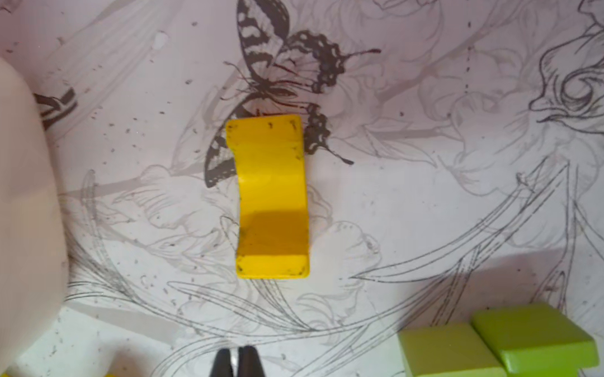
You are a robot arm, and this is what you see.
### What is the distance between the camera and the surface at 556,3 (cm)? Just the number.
16.1

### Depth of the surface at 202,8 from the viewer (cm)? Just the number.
16.2

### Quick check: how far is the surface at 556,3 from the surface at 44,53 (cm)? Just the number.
22.5

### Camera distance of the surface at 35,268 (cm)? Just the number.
14.4

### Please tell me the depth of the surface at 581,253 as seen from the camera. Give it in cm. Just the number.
17.4

